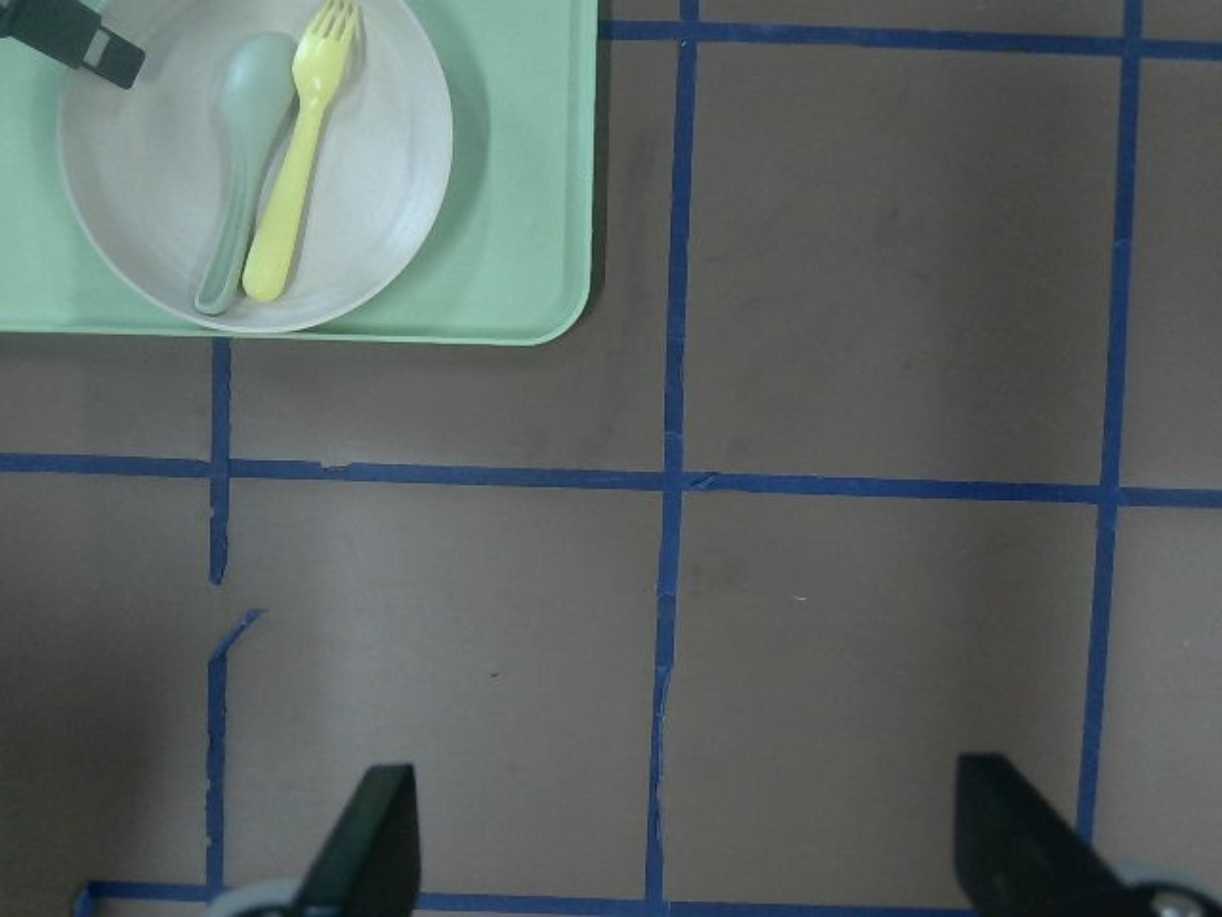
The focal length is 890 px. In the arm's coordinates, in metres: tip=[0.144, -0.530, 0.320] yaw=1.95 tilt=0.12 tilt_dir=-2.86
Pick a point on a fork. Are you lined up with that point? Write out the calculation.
Fork: at (319, 62)
Going straight down, the gripper lands at: (637, 573)
Offset right in the picture ≈ -0.156 m
Offset up in the picture ≈ 0.269 m
Picture right, in the arm's axes = (cos(yaw), sin(yaw)) = (cos(1.95), sin(1.95)) = (-0.370, 0.929)
Picture up, in the arm's axes = (-sin(yaw), cos(yaw)) = (-0.929, -0.370)
Move = offset right × picture right + offset up × picture up = -0.156 × (-0.370, 0.929) + 0.269 × (-0.929, -0.370) = (-0.192, -0.244) m
New position = tip + move = (0.144, -0.530) + (-0.192, -0.244) = (-0.048, -0.774) m
Length of the move = √((-0.192)² + (-0.244)²) = 0.310 m
Lined up (within 0.02 m)? 0.310 ≥ 0.02, so no
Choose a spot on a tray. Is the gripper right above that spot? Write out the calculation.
Tray: at (499, 276)
Going straight down, the gripper lands at: (637, 573)
Offset right in the picture ≈ -0.070 m
Offset up in the picture ≈ 0.162 m
Picture right, in the arm's axes = (cos(yaw), sin(yaw)) = (cos(1.95), sin(1.95)) = (-0.370, 0.929)
Picture up, in the arm's axes = (-sin(yaw), cos(yaw)) = (-0.929, -0.370)
Move = offset right × picture right + offset up × picture up = -0.070 × (-0.370, 0.929) + 0.162 × (-0.929, -0.370) = (-0.125, -0.125) m
New position = tip + move = (0.144, -0.530) + (-0.125, -0.125) = (0.019, -0.655) m
Length of the move = √((-0.125)² + (-0.125)²) = 0.177 m
Lined up (within 0.02 m)? 0.177 ≥ 0.02, so no
